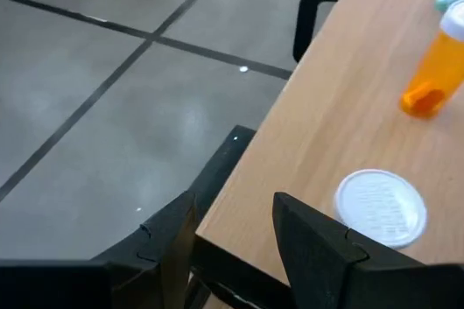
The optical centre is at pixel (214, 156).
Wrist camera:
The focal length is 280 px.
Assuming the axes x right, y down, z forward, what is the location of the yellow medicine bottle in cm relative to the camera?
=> [11.6, -5.3, 13.1]
